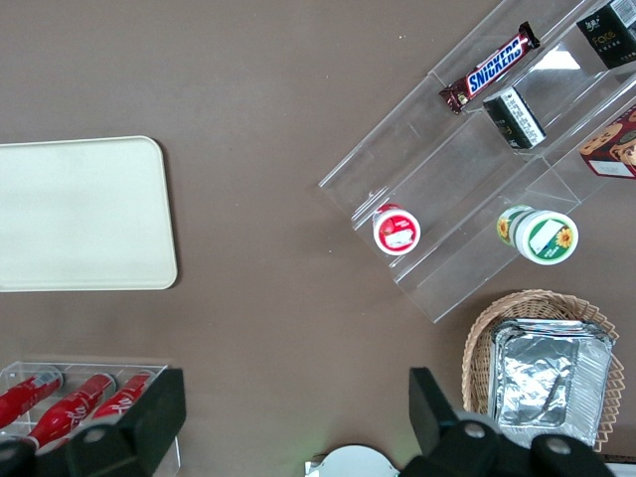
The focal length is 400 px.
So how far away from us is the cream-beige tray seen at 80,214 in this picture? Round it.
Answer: About 65 cm from the camera.
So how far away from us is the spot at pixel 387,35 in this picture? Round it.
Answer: About 55 cm from the camera.
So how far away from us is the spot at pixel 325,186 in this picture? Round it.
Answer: About 61 cm from the camera.
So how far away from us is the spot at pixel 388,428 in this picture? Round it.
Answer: About 70 cm from the camera.
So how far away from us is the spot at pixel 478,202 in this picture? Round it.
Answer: About 59 cm from the camera.
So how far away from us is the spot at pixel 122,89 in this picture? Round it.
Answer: About 60 cm from the camera.
